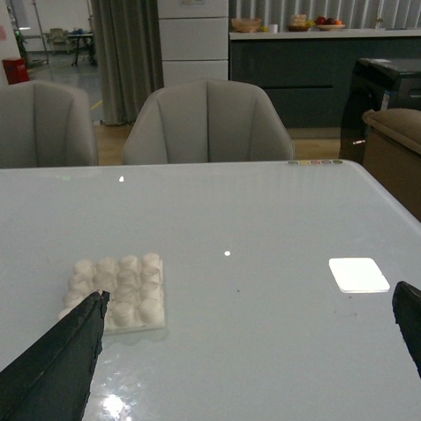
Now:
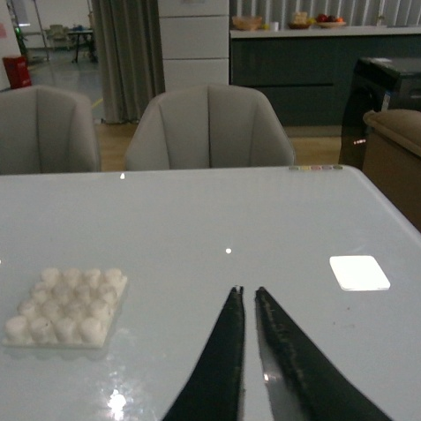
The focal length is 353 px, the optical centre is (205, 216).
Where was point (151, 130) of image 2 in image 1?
[149, 124]
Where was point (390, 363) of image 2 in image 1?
[394, 351]
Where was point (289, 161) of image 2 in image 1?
[288, 157]
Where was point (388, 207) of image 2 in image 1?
[389, 200]
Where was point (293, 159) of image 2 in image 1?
[292, 154]
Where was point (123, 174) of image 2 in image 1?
[120, 168]
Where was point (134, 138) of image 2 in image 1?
[132, 132]
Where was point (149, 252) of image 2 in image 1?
[146, 243]
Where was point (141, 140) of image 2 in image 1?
[139, 135]
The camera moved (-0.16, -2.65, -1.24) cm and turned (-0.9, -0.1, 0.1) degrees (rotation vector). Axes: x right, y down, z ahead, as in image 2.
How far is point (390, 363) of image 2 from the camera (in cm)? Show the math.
Same point in image 1: (394, 351)
Lens distortion: small
Corrected for the turn = (394, 351) rotated by (0.9, 0.1, -0.1) degrees = (394, 344)
Parallax in y = 344 - 363 = -19 px
Pixels from centre = 344 - 216 = 128 px
Depth = (focal length × move down - pixels from centre × move ahead) / parallax = (353 × (-2.65) - 128 × (-1.24)) / (-19) = (-935.45 - (-158.72)) / (-19) = -776.73 / (-19) = 40.9 cm
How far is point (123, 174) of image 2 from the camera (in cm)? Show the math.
Same point in image 1: (120, 168)
Lens distortion: small
Corrected for the turn = (120, 168) rotated by (0.9, 0.1, -0.1) degrees = (120, 163)
Parallax in y = 163 - 174 = -11 px
Pixels from centre = 163 - 216 = -53 px
Depth = (focal length × move down - pixels from centre × move ahead) / parallax = (353 × (-2.65) - (-53) × (-1.24)) / (-11) = (-935.45 - 65.72) / (-11) = -1001.17 / (-11) = 91.0 cm
